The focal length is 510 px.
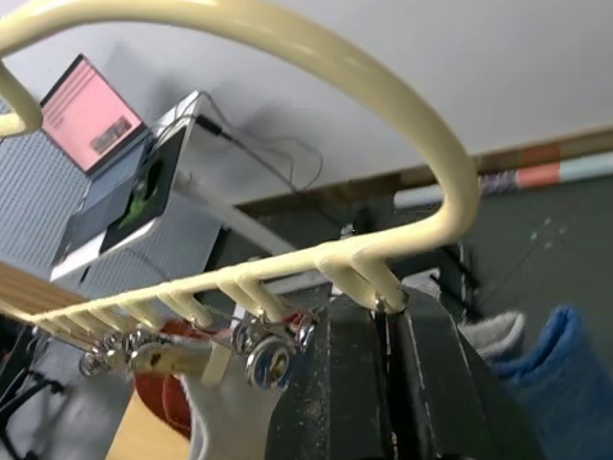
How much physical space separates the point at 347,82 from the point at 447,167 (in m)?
0.017

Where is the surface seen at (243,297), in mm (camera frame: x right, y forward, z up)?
(-13, 106, -14)

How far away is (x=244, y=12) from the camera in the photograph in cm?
6.3

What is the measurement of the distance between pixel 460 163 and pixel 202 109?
1.145 meters

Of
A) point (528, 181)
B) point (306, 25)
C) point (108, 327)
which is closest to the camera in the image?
point (306, 25)

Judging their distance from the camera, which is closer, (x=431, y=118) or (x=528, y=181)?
(x=431, y=118)

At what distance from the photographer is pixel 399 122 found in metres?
0.064

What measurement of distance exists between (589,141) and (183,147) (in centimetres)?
85.2

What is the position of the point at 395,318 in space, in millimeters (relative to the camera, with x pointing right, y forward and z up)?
(15, 84, -15)

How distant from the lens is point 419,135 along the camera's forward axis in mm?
65

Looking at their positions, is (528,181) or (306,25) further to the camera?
(528,181)

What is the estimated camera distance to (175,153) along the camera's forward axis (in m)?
1.071

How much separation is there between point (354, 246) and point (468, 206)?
2.0 centimetres

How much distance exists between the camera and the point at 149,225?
39.85 inches

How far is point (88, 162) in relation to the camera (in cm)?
141.5

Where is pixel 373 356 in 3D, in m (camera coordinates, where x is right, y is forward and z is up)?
(0.010, 0.071, -0.018)

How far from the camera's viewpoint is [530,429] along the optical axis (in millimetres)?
62

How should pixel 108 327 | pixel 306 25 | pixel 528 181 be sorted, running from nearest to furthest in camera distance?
pixel 306 25 → pixel 108 327 → pixel 528 181

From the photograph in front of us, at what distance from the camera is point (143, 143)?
48.67 inches

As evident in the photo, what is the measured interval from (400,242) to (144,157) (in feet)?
3.941

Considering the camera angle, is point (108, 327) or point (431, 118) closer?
point (431, 118)

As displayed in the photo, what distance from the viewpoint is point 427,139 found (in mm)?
65

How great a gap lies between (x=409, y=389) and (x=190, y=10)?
0.189 feet
